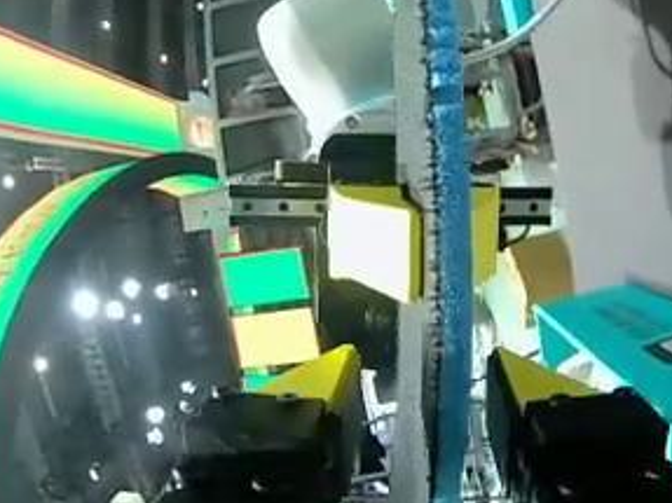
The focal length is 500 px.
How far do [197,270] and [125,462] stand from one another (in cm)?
271.7

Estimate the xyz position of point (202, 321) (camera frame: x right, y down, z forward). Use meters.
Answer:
(-1.836, 0.980, 6.576)

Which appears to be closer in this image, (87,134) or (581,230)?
(581,230)

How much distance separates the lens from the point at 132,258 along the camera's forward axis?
5.482 meters

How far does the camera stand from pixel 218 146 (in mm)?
2328

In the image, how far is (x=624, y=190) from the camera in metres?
0.557

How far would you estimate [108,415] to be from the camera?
4852 millimetres

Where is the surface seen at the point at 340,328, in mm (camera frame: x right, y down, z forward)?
(1, 35, 226)

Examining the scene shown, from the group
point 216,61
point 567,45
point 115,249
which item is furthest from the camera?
point 115,249

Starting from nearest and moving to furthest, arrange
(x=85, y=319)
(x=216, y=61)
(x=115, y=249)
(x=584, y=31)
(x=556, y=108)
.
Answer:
(x=584, y=31) → (x=556, y=108) → (x=216, y=61) → (x=85, y=319) → (x=115, y=249)

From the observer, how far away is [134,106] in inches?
190.48

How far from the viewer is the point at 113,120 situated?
4593mm

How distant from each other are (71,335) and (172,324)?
65.68 inches

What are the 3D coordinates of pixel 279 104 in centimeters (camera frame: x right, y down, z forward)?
(-27.9, -67.6, 224.9)

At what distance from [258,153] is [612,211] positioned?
1.918 m

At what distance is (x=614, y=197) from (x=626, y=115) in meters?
0.133

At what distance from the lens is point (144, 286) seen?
5647 mm

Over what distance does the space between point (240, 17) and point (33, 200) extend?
352.5 centimetres

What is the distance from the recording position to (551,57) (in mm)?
726

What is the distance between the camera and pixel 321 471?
0.253 ft

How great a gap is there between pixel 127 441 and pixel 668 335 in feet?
19.054

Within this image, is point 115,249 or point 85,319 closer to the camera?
point 85,319

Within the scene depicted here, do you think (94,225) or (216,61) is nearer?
(216,61)
